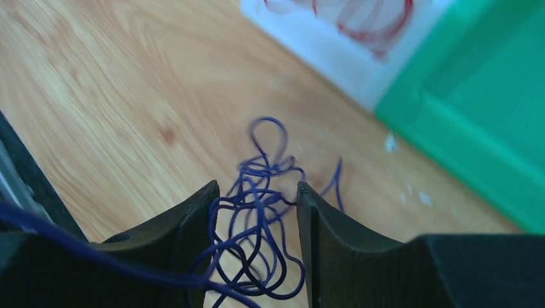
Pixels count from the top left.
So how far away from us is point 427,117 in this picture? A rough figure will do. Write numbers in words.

Six inches.

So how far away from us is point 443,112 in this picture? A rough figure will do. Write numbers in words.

Five inches.

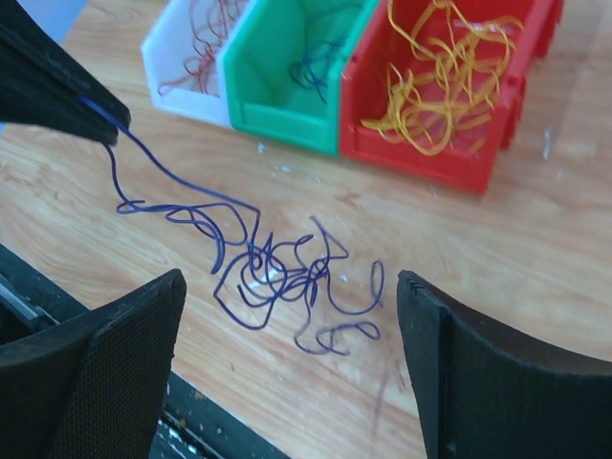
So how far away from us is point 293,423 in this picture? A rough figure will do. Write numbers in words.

Twelve inches.

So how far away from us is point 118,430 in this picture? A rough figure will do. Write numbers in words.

Four inches.

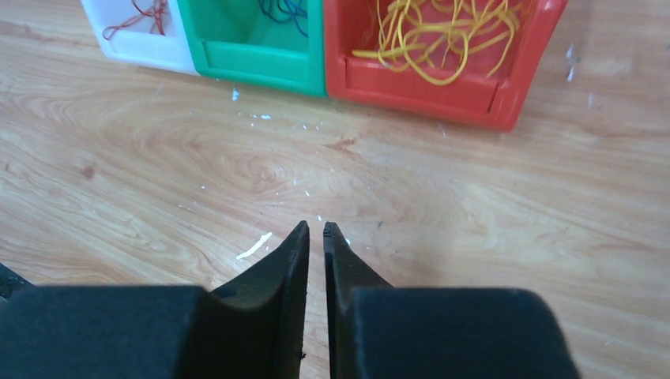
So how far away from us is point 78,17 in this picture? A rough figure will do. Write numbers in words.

Sixteen inches.

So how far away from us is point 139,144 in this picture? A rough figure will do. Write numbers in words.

Thirteen inches.

